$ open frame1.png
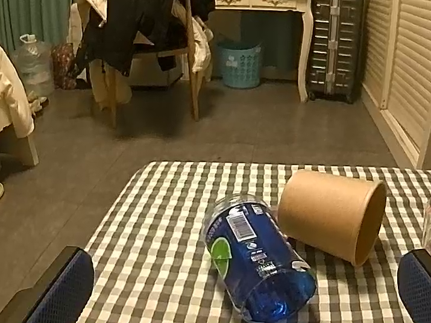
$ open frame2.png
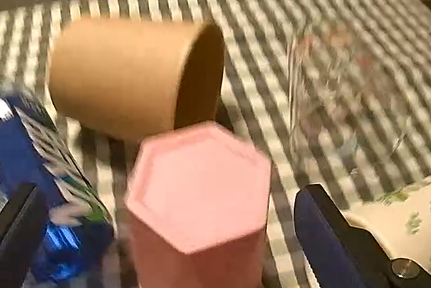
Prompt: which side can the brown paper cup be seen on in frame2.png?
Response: left

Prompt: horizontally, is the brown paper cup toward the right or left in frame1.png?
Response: right

